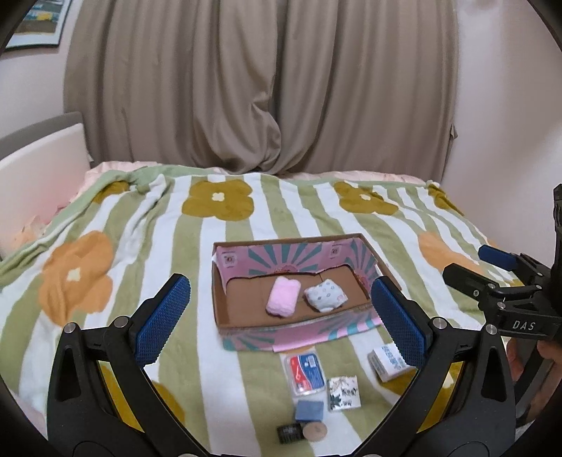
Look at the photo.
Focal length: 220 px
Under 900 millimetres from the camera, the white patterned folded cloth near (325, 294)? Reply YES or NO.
YES
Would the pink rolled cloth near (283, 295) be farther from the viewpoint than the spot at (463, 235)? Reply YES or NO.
NO
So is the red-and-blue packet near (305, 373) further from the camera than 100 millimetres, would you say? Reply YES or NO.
YES
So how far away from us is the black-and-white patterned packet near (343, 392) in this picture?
The depth is 241 millimetres.
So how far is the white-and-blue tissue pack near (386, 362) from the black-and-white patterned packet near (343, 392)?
roughly 89 millimetres
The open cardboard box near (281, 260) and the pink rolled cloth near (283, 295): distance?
Straight line: 82 millimetres.
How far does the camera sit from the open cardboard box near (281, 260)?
Roughly 441 millimetres.
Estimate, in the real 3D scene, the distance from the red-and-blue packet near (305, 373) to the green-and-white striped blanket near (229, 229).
They're about 414 millimetres apart.
